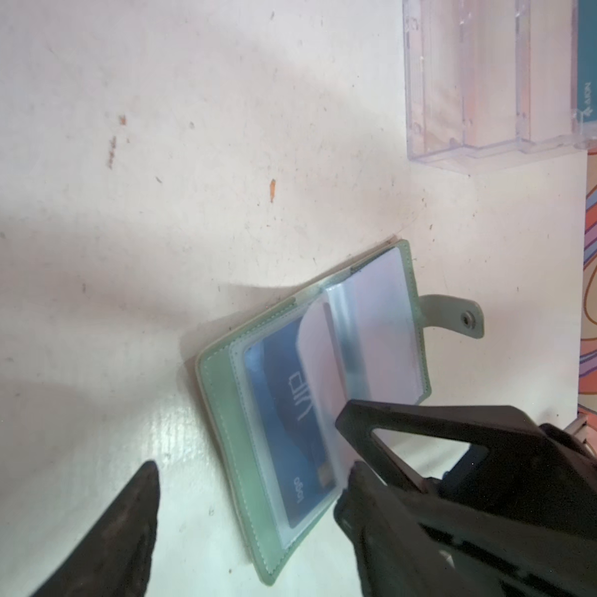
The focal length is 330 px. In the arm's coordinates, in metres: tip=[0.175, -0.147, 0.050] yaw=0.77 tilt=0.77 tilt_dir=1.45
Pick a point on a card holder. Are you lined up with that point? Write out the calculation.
Card holder: pixel (218, 409)
Where the gripper would land if it went straight down: (182, 433)
Gap right in the picture ~ 0.010 m
Gap up in the picture ~ 0.009 m
Picture right, in the arm's axes = (cos(yaw), sin(yaw)) = (cos(0.77), sin(0.77)) = (0.718, 0.696)
Picture up, in the arm's axes = (-sin(yaw), cos(yaw)) = (-0.696, 0.718)
Move = gap right * picture right + gap up * picture up = 0.010 * (0.718, 0.696) + 0.009 * (-0.696, 0.718) = (0.001, 0.013) m
Target = tip + move = (0.175, -0.147) + (0.001, 0.013) = (0.176, -0.134) m
Length of the move = sqrt(0.001**2 + 0.013**2) = 0.013 m
Lined up (within 0.02 m)? 0.013 < 0.02, so yes
